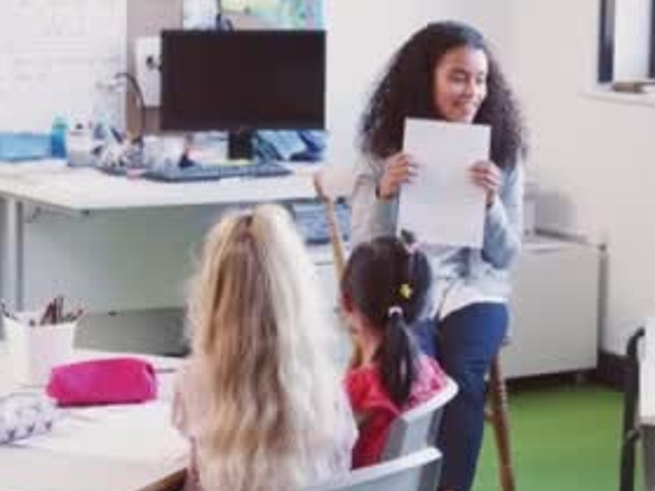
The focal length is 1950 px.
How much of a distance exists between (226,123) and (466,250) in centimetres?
167

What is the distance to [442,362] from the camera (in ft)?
14.5

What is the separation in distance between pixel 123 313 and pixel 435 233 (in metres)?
1.98

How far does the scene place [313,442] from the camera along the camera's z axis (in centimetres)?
296

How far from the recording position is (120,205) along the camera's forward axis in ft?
17.6

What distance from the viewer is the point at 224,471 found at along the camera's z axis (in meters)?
2.91

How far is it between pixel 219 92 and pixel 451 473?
1988 millimetres

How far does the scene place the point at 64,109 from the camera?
591 cm

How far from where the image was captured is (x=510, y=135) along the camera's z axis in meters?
4.49

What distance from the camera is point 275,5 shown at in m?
6.23

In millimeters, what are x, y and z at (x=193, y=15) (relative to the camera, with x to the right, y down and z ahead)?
(-417, -716, 6092)

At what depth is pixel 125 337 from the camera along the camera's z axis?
6159mm

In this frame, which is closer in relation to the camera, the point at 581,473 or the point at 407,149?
the point at 407,149

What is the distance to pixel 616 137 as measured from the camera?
6.20m

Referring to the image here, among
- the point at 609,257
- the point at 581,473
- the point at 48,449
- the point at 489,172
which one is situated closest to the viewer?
the point at 48,449

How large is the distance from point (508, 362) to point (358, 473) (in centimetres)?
336

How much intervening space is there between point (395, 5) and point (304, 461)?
3719mm

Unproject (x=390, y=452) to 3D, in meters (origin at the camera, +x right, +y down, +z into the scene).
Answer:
(0.10, 0.34, 3.17)

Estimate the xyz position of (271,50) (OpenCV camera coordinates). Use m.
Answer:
(-0.17, -0.60, 6.01)

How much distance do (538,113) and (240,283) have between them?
3.70 metres

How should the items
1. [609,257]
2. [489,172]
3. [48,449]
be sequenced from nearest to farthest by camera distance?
[48,449], [489,172], [609,257]

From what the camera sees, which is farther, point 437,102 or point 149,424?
point 437,102

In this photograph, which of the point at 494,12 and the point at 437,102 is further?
the point at 494,12
